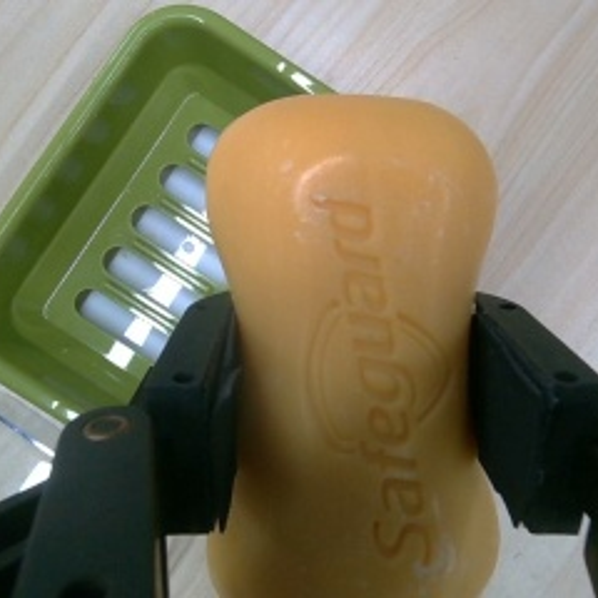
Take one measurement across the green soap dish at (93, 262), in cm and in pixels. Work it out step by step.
True size ≈ 12.7 cm
Opposite edges: (15, 390), (259, 40)
Size in pixels = √((259 − 15)² + (390 − 40)²) = 427 px
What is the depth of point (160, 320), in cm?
18.8
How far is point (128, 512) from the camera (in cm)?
5.4
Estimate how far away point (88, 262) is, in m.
0.18
